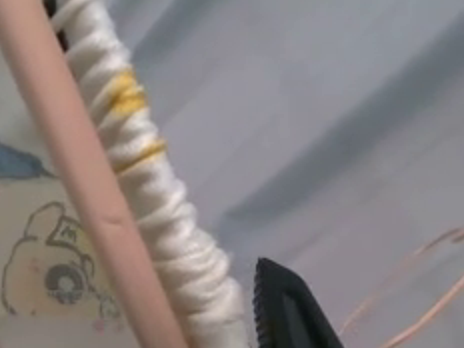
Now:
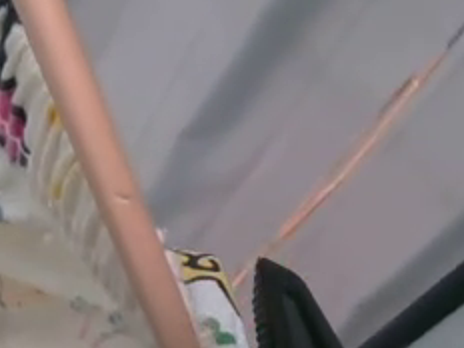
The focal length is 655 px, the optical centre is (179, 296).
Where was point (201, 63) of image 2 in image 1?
[267, 151]
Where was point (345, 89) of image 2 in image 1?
[399, 212]
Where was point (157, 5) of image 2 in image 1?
[240, 87]
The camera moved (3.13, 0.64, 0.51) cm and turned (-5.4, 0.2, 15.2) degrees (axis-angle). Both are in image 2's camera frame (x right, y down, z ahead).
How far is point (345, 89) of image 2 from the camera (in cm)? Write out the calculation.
Match in image 1: (399, 212)
Lens distortion: small
Without the rotation = (399, 212) rotated by (5.4, -0.2, -15.2) degrees = (363, 93)
Parallax in x = 363 − 345 = 18 px
Pixels from centre = 363 − 179 = 184 px
Depth = (focal length × move right − pixels from centre × move ahead) / parallax = (655 × 3.13 − 184 × 0.51) / 18 = (2050.15 − 93.84) / 18 = 1956.31 / 18 = 108.7 cm
